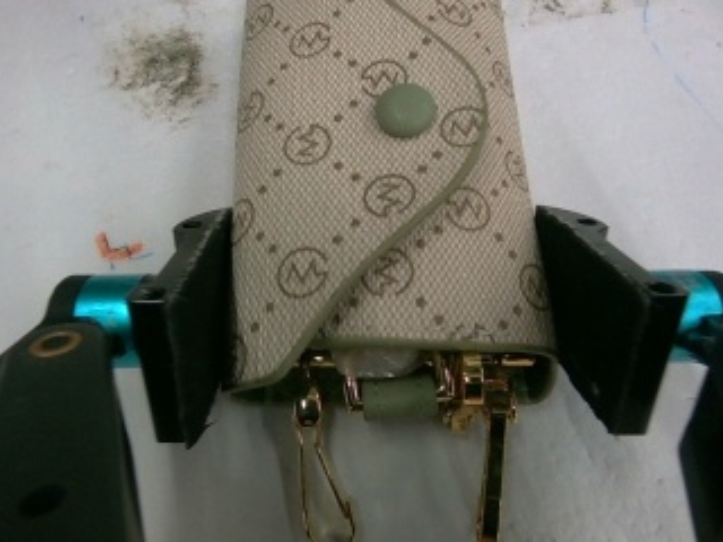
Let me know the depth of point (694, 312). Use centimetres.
Point (694, 312) sits about 7cm away.
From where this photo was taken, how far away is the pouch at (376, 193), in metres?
I'd estimate 0.07m.
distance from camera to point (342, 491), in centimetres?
It's 9cm away.
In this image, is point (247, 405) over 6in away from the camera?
no
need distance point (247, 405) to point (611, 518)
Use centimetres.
Roughly 7cm in a straight line.
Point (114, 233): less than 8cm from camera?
no
